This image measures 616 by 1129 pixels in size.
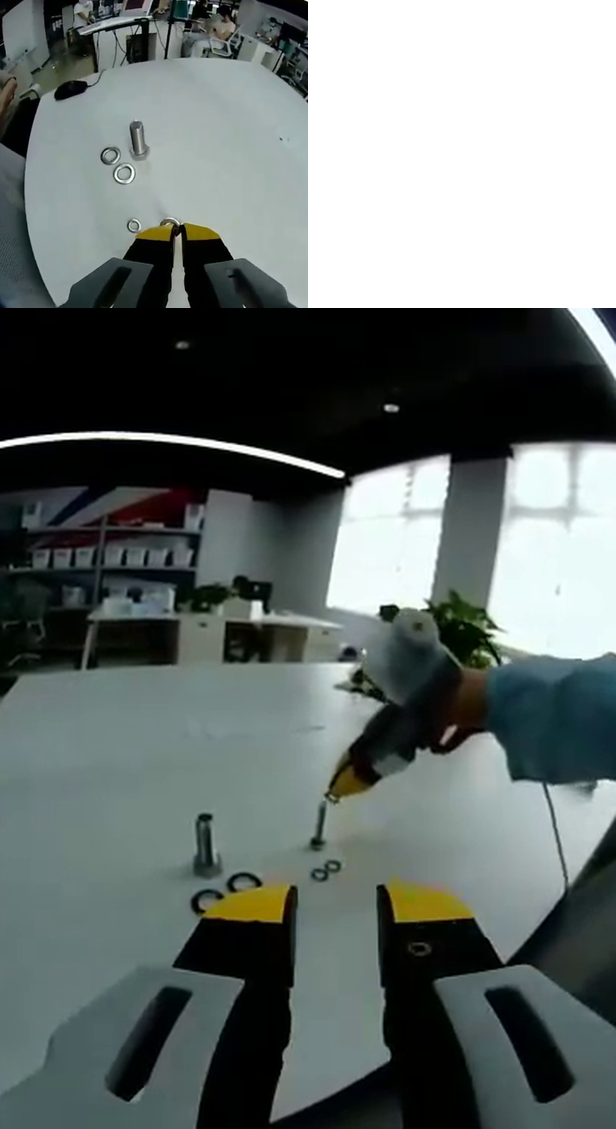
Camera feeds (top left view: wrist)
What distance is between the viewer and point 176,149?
25.7cm

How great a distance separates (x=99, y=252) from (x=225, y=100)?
0.431 meters

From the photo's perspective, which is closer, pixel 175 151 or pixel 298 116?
pixel 175 151

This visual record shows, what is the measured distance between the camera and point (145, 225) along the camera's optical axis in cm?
18.7

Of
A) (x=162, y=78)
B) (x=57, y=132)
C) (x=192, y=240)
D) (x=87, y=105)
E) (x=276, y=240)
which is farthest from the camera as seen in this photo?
(x=162, y=78)

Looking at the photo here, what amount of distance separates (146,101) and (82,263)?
0.340m

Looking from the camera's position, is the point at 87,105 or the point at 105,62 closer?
the point at 87,105

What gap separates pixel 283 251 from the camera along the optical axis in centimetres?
13.8

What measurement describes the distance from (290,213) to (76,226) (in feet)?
1.212

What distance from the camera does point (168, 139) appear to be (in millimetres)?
269

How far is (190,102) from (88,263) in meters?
0.378

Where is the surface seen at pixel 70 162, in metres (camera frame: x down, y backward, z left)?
(0.015, -0.243, 0.155)

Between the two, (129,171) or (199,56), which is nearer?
(129,171)

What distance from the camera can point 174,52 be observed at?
5.750 ft

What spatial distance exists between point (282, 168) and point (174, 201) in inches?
9.85

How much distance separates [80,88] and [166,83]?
0.249 m

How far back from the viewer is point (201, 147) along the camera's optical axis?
0.851 ft

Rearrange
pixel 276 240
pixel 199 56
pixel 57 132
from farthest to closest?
pixel 199 56, pixel 57 132, pixel 276 240

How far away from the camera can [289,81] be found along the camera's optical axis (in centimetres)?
251.4

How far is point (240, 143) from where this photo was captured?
0.874 feet

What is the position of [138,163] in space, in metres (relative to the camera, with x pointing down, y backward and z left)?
(0.015, -0.241, 0.026)

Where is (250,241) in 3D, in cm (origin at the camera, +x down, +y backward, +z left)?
(13.4, -16.2, -14.2)

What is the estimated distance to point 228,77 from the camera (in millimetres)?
439
